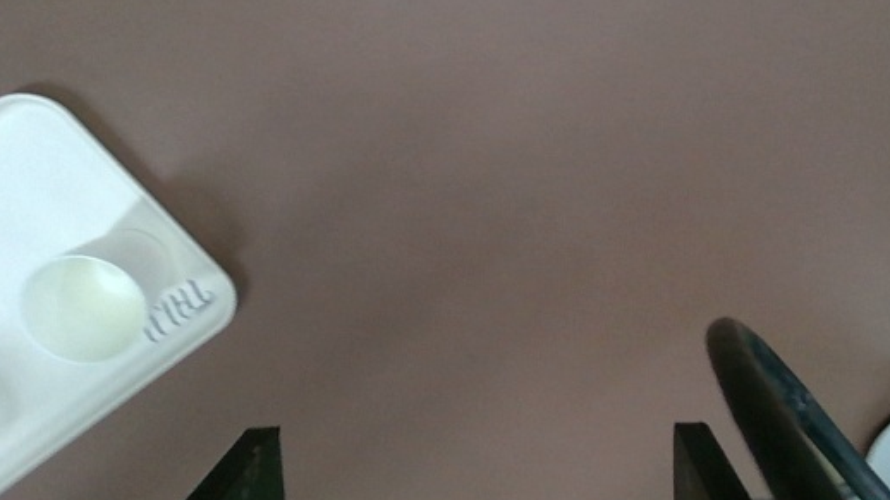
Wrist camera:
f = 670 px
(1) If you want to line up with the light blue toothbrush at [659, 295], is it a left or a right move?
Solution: not visible
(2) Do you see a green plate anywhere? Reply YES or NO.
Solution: NO
